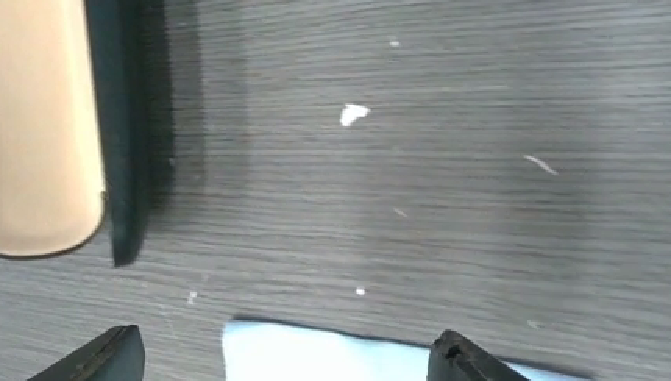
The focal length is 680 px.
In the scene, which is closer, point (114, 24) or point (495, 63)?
point (495, 63)

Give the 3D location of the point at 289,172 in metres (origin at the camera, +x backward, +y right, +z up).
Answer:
(-0.251, -0.017, 0.006)

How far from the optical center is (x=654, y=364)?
0.669 feet

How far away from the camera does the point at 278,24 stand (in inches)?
9.70

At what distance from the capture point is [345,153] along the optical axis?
0.790 feet

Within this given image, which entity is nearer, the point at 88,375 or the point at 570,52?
the point at 88,375

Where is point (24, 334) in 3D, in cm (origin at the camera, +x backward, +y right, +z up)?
(-33.2, -16.1, -7.4)

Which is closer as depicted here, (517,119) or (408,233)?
(517,119)

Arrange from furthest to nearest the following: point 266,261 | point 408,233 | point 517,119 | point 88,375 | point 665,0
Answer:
point 266,261, point 408,233, point 517,119, point 665,0, point 88,375

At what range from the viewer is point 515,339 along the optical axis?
221 millimetres

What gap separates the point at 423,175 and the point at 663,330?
87 millimetres

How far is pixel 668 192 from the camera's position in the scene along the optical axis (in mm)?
198

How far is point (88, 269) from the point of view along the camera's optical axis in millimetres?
305

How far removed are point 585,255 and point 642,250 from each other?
15 mm

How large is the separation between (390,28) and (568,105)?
0.202ft

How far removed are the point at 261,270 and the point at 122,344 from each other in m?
0.132

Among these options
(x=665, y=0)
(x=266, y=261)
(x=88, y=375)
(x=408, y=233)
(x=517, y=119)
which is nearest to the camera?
(x=88, y=375)

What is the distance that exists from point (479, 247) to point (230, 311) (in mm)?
107

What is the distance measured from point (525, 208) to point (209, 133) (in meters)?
0.122

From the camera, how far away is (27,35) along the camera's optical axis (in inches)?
10.87

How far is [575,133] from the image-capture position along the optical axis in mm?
207

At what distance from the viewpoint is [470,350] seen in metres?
0.127

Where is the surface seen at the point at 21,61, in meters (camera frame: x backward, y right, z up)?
(-0.274, -0.129, 0.052)
